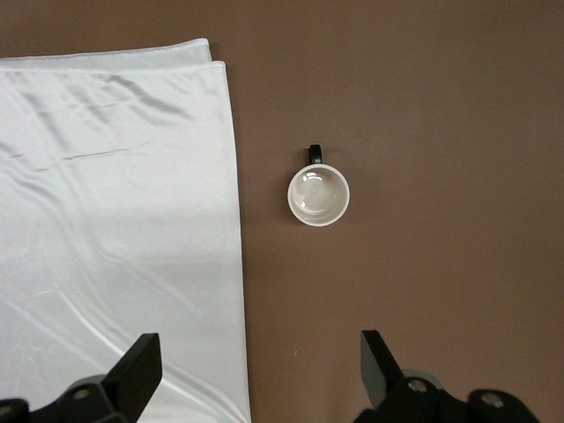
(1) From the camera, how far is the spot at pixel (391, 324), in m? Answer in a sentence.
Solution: From the viewpoint of this photo, the spot at pixel (391, 324) is 0.634 m away.
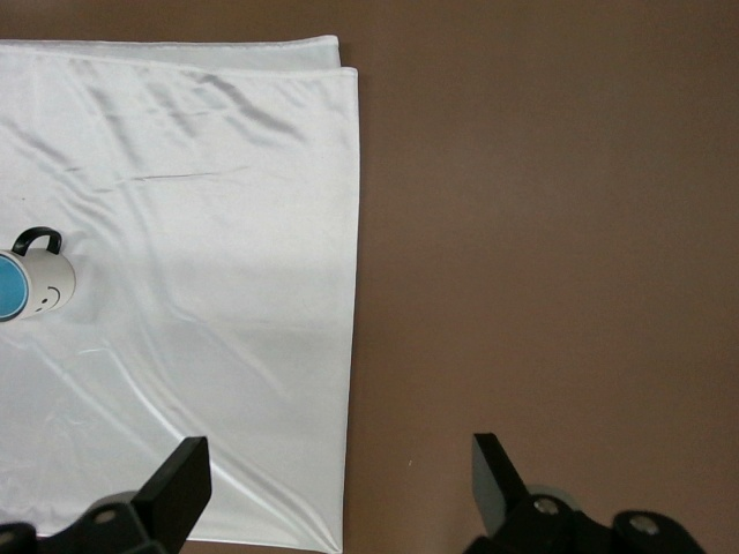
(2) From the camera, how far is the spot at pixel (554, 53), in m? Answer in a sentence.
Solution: From the viewpoint of this photo, the spot at pixel (554, 53) is 0.552 m away.
